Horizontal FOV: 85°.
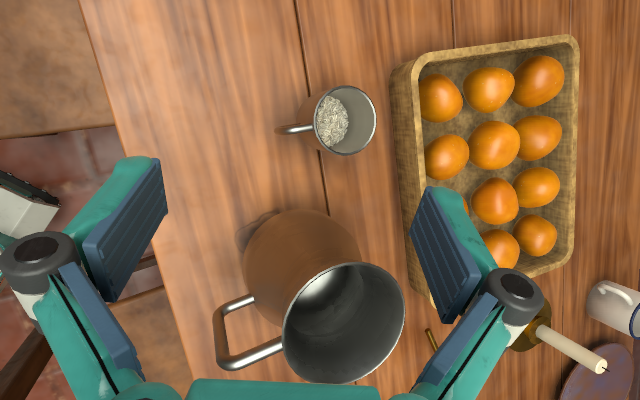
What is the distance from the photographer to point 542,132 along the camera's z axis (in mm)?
480

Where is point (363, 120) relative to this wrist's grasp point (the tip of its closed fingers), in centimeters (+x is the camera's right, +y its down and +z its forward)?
(5.9, -8.9, 26.4)

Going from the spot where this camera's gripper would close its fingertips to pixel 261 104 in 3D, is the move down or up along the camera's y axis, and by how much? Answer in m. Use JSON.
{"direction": "up", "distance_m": 0.109}

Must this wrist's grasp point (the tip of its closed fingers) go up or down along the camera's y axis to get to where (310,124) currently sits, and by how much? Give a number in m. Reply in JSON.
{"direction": "up", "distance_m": 0.076}

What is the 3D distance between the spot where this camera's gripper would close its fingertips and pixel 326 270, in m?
0.161

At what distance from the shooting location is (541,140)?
479mm

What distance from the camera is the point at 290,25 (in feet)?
1.319

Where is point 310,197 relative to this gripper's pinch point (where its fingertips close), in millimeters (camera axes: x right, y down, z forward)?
(-2, -2, 315)

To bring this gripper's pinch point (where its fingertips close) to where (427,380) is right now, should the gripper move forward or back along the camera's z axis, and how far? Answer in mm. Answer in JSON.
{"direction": "back", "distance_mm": 57}

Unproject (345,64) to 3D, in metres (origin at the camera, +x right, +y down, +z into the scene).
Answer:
(0.031, -0.166, 0.432)

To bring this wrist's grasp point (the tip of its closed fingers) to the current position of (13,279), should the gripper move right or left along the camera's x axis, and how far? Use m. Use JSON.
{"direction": "left", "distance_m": 0.059}

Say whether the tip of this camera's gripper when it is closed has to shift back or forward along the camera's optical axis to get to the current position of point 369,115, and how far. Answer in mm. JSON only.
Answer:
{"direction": "forward", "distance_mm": 250}

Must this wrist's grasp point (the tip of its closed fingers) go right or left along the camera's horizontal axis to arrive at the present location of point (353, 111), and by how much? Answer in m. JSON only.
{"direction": "right", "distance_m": 0.049}

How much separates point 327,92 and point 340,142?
0.090m

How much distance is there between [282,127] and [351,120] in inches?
4.02

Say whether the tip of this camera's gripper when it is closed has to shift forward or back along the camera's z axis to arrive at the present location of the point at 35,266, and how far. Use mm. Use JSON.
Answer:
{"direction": "back", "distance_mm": 56}

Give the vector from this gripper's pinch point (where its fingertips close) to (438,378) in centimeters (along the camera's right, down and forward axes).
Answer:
(3.5, 4.0, -6.0)

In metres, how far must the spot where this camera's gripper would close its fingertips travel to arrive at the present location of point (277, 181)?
0.300

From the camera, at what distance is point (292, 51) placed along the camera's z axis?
40.8cm

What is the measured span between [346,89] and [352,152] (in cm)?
6.6
